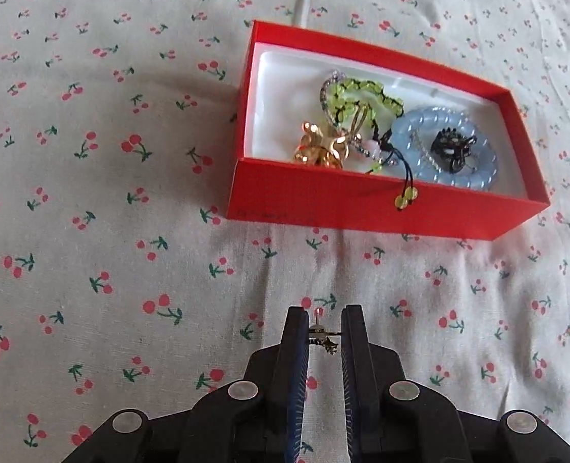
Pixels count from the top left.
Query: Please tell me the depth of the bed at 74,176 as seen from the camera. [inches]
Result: About 7.1 inches
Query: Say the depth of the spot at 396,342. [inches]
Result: About 7.4 inches
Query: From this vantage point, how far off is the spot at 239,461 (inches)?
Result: About 2.6 inches
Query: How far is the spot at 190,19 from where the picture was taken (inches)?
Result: About 9.5 inches
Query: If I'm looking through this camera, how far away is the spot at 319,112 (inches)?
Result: About 7.4 inches
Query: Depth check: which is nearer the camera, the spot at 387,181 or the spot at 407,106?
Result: The spot at 387,181
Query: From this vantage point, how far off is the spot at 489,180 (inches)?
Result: About 7.8 inches
